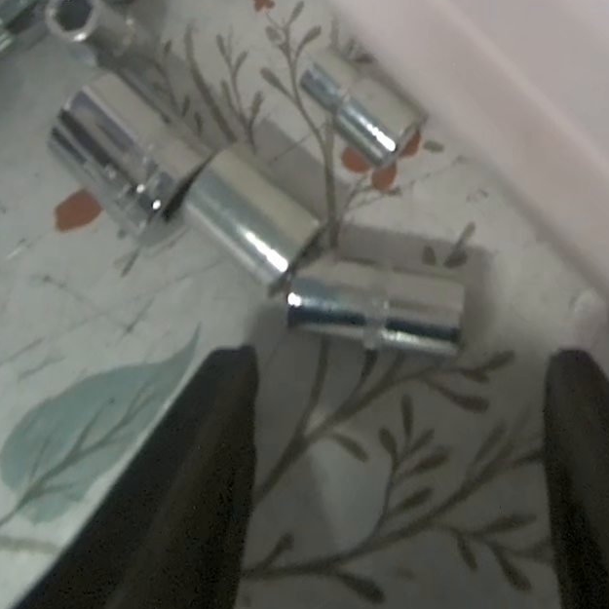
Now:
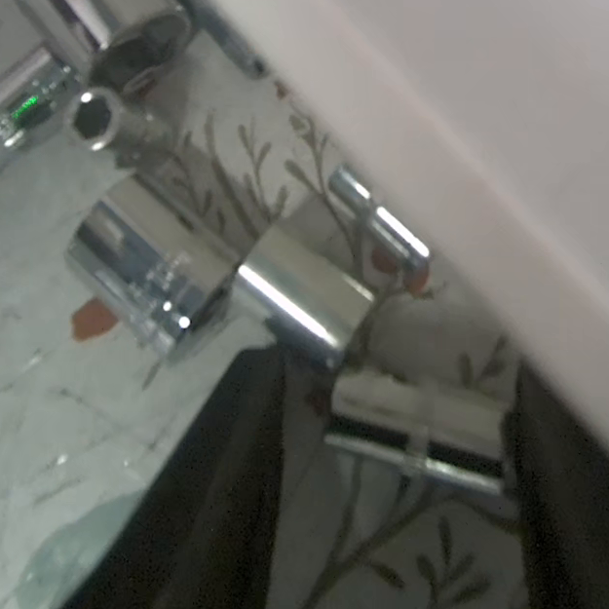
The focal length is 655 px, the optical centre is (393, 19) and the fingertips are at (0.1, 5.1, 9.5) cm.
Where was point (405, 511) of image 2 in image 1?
[369, 389]
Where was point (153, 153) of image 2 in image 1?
[134, 58]
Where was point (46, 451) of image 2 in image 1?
[29, 332]
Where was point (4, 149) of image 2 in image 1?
out of view
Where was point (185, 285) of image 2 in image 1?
[158, 172]
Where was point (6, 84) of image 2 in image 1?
out of view
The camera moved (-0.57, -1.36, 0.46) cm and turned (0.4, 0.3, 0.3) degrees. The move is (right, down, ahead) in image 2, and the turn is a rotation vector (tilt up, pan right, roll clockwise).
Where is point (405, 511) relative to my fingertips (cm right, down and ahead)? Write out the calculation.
Match in image 1: (369, 389)
Lens distortion: small
Corrected for the turn = (369, 389) rotated by (-0.4, -0.3, -0.3) degrees = (367, 395)
Disparity in y = 395 - 511 = -116 px
Pixels from centre = 395 - 19 = 376 px
Depth = (focal length * move down - pixels from centre * move ahead) / disparity = (655 * (-1.36) - 376 * 0.46) / (-116) = (-890.8 - 172.96) / (-116) = -1063.76 / (-116) = 9.2 cm
Right of the camera: about 0.2 cm
Down from the camera: about 6.4 cm
Offset = (right, down, depth) - fingertips = (0.2, 6.4, 9.2) - (0.1, 5.1, 9.5) = (0.1, 1.3, -0.3) cm
Would closing now pinch that exact spot? maybe
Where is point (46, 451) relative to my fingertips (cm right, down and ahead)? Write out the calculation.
Match in image 1: (29, 332)
Lens distortion: small
Corrected for the turn = (29, 332) rotated by (-0.4, -0.3, -0.3) degrees = (25, 340)
Disparity in y = 340 - 451 = -111 px
Pixels from centre = 340 - 19 = 321 px
Depth = (focal length * move down - pixels from centre * move ahead) / disparity = (655 * (-1.36) - 321 * 0.46) / (-111) = (-890.8 - 147.66) / (-111) = -1038.46 / (-111) = 9.4 cm
Right of the camera: about -5.0 cm
Down from the camera: about 5.8 cm
Offset = (right, down, depth) - fingertips = (-5.0, 5.8, 9.4) - (0.1, 5.1, 9.5) = (-5.1, 0.7, -0.1) cm
Would closing now pinch that exact spot? no
